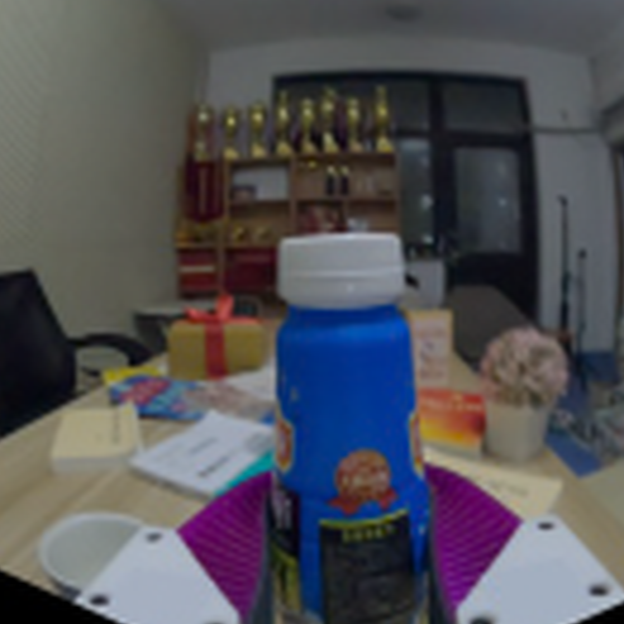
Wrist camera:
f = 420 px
Pixel (178, 7) appears at a camera distance of 8 ft.
The segment joining pixel (130, 345) and pixel (178, 7) has a length of 9 ft.
From the viewpoint of this photo, pixel (602, 512) is 1 ft away.
Between pixel (540, 111) and pixel (426, 321), the one that lies farther from the camera is pixel (540, 111).
From the viewpoint of this photo, pixel (145, 307) is 9 ft away.
Between pixel (130, 345) and pixel (464, 164), the one that lies farther from the camera is pixel (464, 164).
The vector from pixel (464, 164) to pixel (426, 321) has a length of 10 ft.
Pixel (602, 512) and pixel (145, 307) sit about 10 ft from each other.
